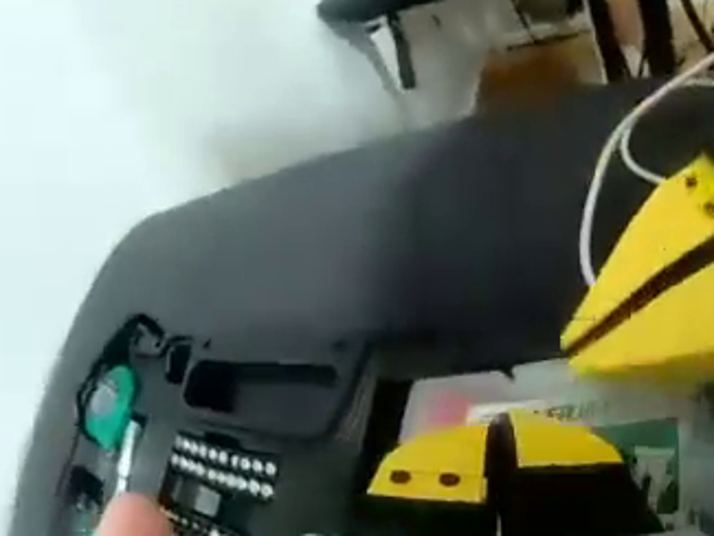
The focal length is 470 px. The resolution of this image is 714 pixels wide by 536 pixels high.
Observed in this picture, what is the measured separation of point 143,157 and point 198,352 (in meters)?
0.498

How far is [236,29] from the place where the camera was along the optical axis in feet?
2.534

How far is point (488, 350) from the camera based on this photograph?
0.517 ft

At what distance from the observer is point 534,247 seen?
188mm

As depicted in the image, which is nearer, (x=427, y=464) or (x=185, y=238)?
(x=427, y=464)

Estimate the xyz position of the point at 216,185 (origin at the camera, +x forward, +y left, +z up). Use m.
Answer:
(0.755, 0.244, 0.129)

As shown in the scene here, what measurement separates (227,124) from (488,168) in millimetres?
642

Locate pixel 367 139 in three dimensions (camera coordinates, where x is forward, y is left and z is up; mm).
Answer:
(1096, -20, 307)

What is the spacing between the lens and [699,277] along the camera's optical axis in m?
0.073

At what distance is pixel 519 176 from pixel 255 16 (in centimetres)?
78.9

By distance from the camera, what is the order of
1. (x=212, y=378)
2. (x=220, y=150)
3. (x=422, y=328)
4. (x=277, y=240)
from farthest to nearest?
1. (x=220, y=150)
2. (x=277, y=240)
3. (x=212, y=378)
4. (x=422, y=328)

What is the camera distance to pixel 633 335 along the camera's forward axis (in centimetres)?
8.2

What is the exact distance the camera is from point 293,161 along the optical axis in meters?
0.904

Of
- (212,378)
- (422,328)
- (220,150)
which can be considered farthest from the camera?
(220,150)

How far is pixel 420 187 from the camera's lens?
0.869 feet

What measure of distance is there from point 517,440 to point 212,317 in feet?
0.780

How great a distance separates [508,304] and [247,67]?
0.786 metres

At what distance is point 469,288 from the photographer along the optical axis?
18.9 cm

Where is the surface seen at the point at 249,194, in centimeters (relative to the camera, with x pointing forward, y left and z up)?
(40.3, 9.8, 6.2)

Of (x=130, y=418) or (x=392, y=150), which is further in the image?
(x=392, y=150)

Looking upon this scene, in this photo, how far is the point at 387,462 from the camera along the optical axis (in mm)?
87

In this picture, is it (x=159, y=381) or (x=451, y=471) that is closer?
(x=451, y=471)

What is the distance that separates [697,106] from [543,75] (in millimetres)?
1436
